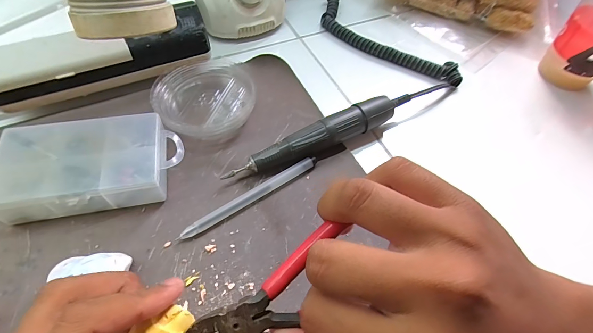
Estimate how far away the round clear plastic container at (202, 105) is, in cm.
30.3
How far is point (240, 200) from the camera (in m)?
0.257
